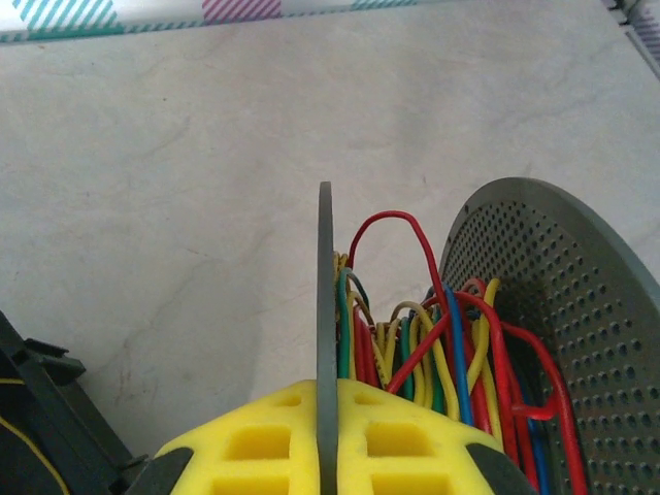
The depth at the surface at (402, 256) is 14.3 inches.
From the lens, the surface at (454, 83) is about 17.8 inches away.
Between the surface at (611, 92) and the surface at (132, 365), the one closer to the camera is the surface at (132, 365).
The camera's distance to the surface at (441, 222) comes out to 15.0 inches.
